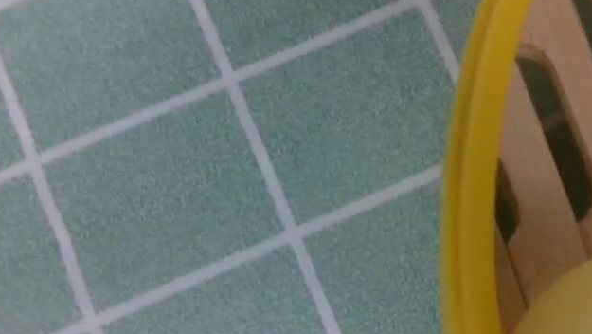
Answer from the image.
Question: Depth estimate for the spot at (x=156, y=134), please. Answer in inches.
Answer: around 8.0 in

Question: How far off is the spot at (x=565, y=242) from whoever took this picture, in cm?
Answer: around 14.9 cm

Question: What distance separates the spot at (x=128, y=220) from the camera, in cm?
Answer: around 20.1 cm

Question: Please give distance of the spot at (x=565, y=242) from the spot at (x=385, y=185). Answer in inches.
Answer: around 2.1 in

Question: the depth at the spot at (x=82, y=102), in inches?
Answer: around 8.2 in

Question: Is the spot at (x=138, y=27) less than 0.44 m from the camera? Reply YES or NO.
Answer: YES

